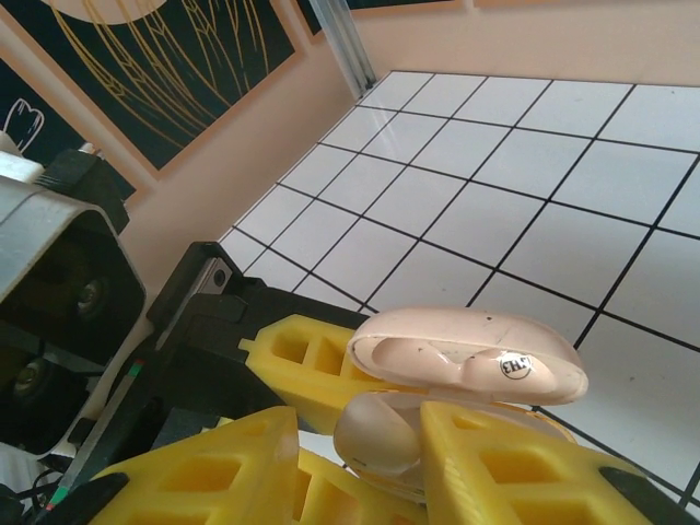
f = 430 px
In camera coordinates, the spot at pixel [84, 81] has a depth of 55.5 centimetres.
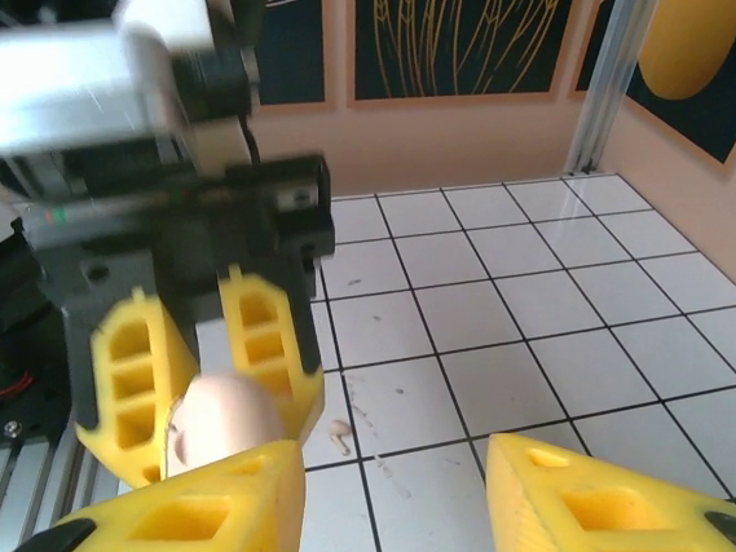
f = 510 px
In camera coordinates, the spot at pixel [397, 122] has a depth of 76.7 centimetres.
